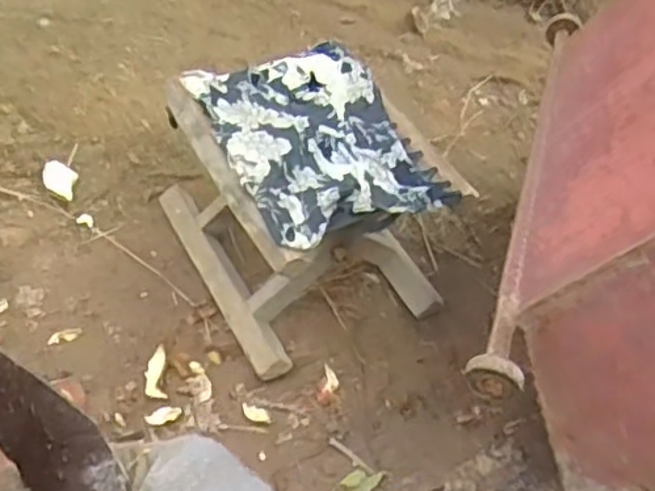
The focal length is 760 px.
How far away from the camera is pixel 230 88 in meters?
0.767

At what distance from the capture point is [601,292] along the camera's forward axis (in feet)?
1.756

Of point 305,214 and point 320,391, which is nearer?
point 305,214

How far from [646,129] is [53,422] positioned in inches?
20.36

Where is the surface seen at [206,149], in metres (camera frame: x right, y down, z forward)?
(-0.113, -0.091, 0.714)

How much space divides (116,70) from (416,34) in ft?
2.222

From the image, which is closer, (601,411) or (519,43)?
(601,411)

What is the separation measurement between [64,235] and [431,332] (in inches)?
16.99

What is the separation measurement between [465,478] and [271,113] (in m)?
0.399

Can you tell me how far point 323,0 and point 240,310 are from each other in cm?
97.5

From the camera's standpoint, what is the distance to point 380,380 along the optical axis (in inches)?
31.30

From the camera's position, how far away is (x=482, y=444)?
0.758 m

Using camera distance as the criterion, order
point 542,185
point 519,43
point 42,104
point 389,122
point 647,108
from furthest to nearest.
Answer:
1. point 519,43
2. point 42,104
3. point 389,122
4. point 542,185
5. point 647,108

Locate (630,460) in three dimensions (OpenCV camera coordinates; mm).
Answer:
(252, 179, 641)

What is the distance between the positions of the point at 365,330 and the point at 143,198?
0.317m

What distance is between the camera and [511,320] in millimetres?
587

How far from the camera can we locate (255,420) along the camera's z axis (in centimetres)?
74.4

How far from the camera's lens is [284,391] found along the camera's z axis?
30.24 inches

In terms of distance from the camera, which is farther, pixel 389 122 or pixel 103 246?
pixel 103 246

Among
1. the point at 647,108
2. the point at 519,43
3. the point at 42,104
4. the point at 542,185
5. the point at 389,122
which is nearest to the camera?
the point at 647,108

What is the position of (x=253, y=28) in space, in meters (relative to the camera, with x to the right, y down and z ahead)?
(-0.113, -0.335, 1.174)

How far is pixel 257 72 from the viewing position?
79.9cm

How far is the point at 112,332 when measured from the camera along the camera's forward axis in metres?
0.793
